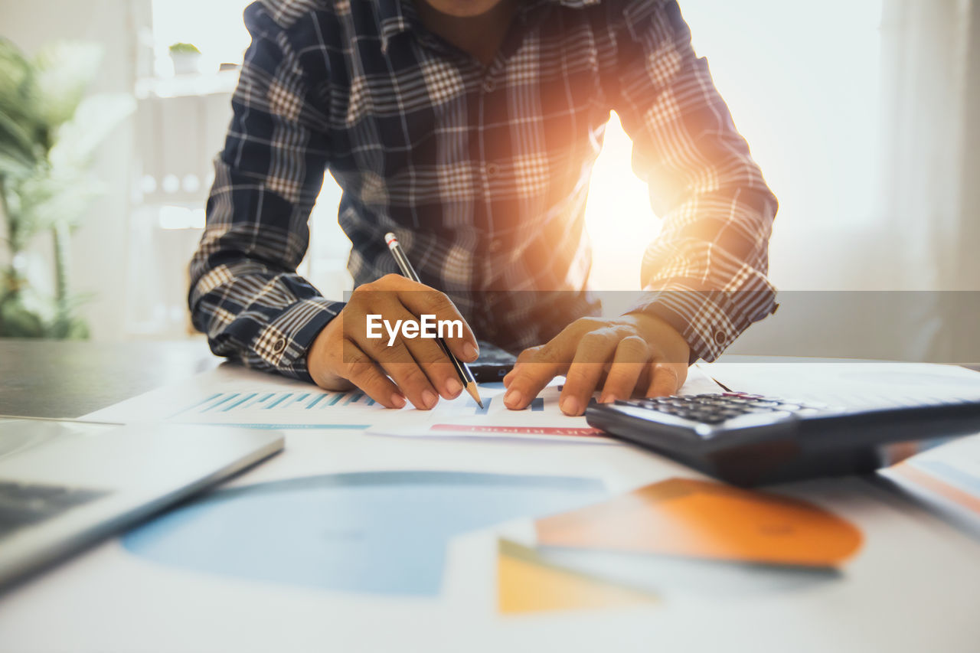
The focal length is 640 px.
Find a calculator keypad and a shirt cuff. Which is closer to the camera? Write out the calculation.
Calculator keypad: pixel (720, 406), depth ≈ 29.5 cm
Shirt cuff: pixel (707, 315), depth ≈ 49.4 cm
Compare the depths: 29.5 < 49.4
Answer: calculator keypad
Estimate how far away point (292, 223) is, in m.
0.618
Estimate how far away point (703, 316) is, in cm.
49.1
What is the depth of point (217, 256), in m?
0.567
